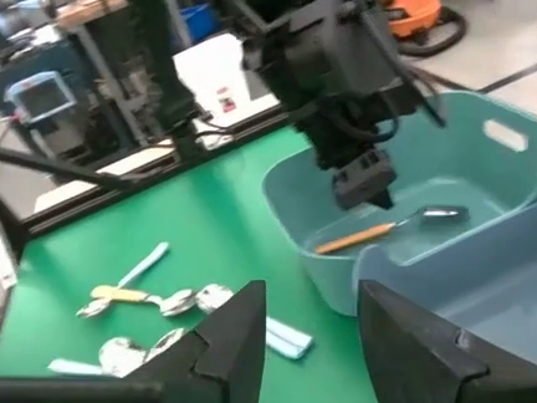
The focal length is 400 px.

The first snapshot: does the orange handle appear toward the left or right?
right
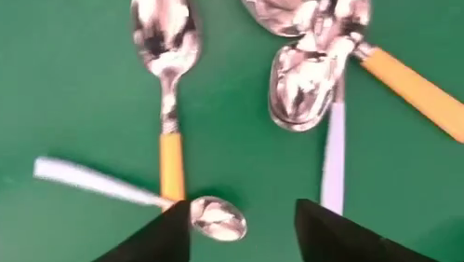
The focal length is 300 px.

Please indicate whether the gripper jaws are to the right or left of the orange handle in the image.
left
